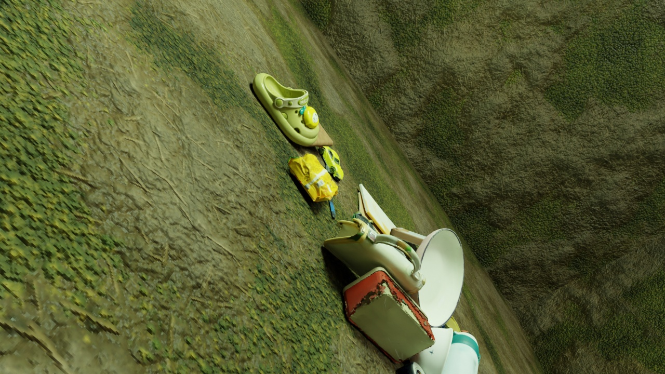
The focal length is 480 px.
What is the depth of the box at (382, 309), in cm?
79.4
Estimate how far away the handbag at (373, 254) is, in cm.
81.0
